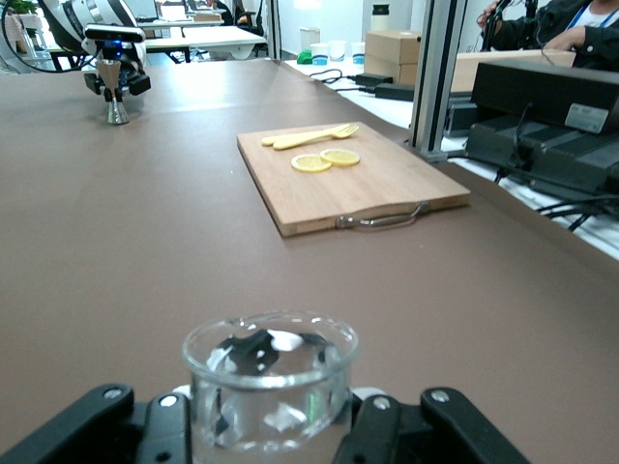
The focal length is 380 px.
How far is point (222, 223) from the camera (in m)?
0.430
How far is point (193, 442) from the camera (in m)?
0.092
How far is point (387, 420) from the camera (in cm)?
10.4
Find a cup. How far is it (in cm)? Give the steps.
Position in the image: (272, 396)
Opposite edges: (191, 387), (348, 387)
Span in the image = 348 - 191 = 157 px
Physical span ≈ 4.8 cm
Distance from the camera = focal length * physical span / span in the image = 380 * 4.8 / 157 = 11.6 cm
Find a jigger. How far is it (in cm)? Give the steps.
Position in the image: (108, 68)
Opposite edges: (107, 60), (117, 124)
Span in the image = sqrt((117 - 107)^2 + (124 - 60)^2) = 65 px
Physical span ≈ 12.4 cm
Distance from the camera = focal length * physical span / span in the image = 380 * 12.4 / 65 = 72.5 cm
